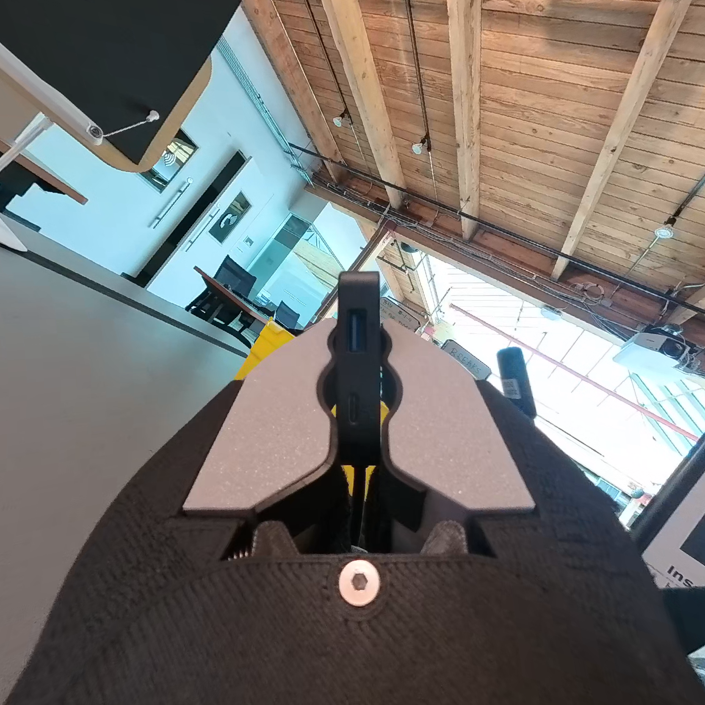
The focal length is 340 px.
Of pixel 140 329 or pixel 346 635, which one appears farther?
pixel 140 329

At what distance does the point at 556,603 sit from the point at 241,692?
0.042 m

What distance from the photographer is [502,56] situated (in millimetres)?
2584

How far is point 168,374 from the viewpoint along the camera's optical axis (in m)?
0.359

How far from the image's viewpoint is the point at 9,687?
8.9 centimetres

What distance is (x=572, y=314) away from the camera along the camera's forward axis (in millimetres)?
3988

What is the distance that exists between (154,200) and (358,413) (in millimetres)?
5346

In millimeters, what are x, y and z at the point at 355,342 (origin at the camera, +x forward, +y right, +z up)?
(104, 1, 3)

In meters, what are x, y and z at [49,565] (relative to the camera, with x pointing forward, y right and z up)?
(0.120, -0.103, -0.073)

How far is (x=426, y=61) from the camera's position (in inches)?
120.29

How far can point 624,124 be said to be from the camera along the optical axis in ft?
7.110

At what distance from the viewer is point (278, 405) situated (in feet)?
0.285

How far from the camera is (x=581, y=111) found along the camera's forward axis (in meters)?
2.556

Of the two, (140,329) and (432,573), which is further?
(140,329)

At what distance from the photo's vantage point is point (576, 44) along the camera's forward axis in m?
2.212

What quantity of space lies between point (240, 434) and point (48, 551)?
106mm

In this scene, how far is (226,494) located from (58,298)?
0.395 meters

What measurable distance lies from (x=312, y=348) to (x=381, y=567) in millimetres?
67

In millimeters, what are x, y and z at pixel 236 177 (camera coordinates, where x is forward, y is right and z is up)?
(4820, -1624, 2462)

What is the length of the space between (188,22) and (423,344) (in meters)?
0.616
